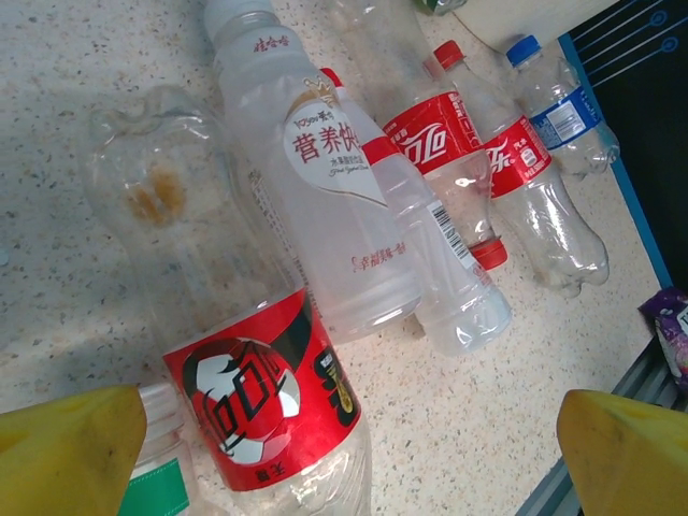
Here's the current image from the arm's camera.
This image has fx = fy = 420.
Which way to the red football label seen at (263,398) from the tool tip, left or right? left
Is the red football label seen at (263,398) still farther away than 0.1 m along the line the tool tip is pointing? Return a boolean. false
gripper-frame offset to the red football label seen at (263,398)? 0.033 m left, 0.049 m down, 0.051 m forward
